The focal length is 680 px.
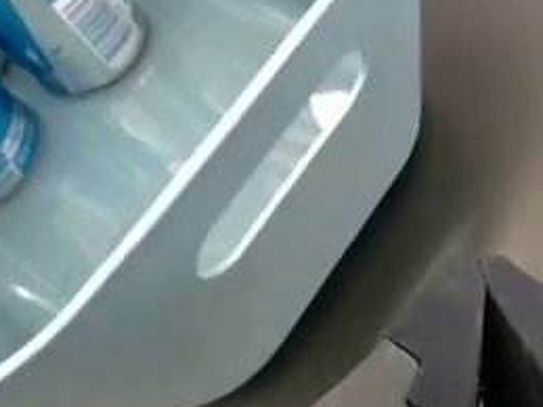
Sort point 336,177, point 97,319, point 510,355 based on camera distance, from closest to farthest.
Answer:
point 510,355
point 97,319
point 336,177

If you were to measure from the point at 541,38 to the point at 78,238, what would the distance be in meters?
0.197

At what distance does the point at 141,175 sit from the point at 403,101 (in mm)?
124

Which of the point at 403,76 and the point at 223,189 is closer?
the point at 223,189

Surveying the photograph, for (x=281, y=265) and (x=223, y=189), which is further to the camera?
(x=281, y=265)

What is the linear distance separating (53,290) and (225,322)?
0.372 ft

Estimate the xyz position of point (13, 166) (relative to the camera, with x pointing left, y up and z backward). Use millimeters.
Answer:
(97, 15, -289)

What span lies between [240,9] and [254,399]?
16.5cm

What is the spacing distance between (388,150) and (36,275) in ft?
0.490

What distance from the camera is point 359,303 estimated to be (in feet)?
0.768

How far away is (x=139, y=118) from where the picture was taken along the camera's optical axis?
0.976 feet

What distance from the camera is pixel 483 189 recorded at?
234 mm

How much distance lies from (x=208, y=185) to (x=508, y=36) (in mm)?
166

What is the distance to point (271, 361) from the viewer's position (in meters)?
0.237

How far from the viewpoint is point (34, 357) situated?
129 mm

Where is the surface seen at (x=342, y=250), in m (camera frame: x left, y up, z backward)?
(-0.025, -0.016, -0.231)

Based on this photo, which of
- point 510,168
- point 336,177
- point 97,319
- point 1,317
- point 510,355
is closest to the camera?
point 510,355

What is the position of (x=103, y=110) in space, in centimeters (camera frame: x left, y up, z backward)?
(6.9, 4.0, -30.6)

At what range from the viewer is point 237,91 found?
11.27 inches

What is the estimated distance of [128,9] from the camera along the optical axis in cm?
29.6

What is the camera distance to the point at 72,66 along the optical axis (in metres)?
0.294

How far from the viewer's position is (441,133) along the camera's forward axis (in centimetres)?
24.8

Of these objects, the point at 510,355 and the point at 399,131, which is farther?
the point at 399,131
